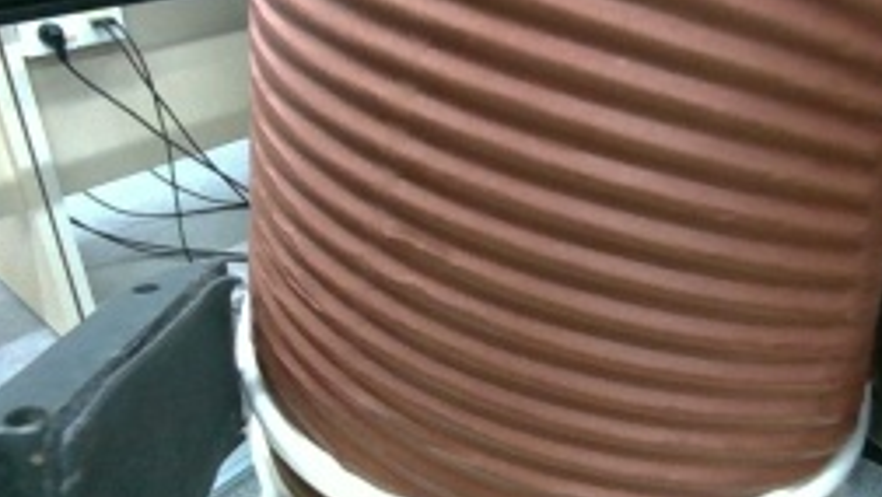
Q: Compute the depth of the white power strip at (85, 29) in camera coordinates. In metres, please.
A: 1.268 meters
